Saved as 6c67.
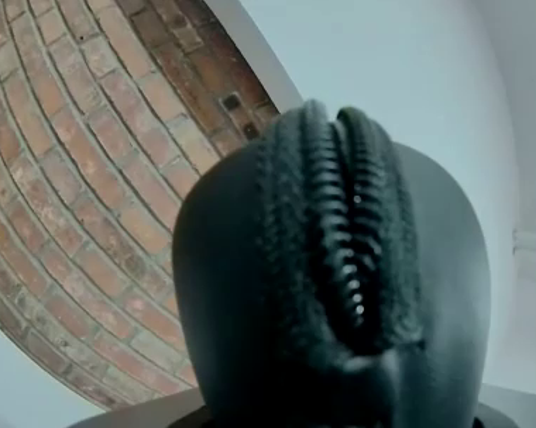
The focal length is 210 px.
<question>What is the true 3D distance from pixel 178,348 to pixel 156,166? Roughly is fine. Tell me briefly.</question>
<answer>approx 0.37 m</answer>
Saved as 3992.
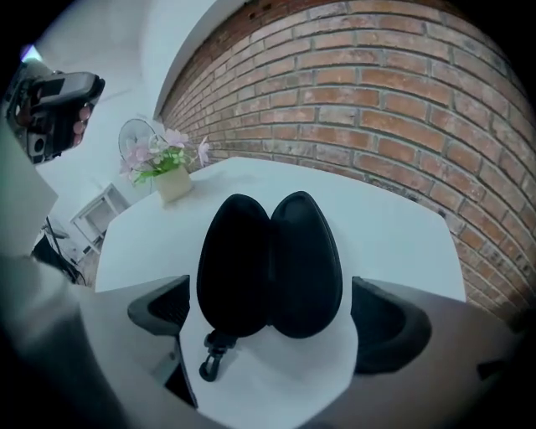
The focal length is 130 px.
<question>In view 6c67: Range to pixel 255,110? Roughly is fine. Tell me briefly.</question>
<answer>0.49 m from the camera.</answer>
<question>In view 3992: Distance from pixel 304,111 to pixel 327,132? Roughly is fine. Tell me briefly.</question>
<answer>Estimated: 0.10 m.</answer>
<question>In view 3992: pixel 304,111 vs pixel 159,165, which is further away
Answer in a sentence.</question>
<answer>Pixel 304,111 lies farther out.</answer>
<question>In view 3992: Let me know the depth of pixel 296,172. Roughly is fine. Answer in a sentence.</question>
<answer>It's roughly 0.35 m from the lens.</answer>
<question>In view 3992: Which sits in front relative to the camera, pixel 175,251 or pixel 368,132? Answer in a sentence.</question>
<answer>The nearer one is pixel 175,251.</answer>
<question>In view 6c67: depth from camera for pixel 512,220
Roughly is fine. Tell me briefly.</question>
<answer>0.91 m from the camera.</answer>
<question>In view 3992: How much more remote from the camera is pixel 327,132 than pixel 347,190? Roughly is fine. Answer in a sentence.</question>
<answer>Pixel 327,132 is farther by 0.06 m.</answer>
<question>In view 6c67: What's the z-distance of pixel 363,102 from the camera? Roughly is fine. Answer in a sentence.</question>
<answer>It's 0.41 m away.</answer>
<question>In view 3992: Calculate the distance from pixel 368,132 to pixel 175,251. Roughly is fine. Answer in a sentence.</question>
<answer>They're about 0.50 m apart.</answer>
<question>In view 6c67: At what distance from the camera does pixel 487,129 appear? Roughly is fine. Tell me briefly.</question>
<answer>Somewhere near 0.68 m.</answer>
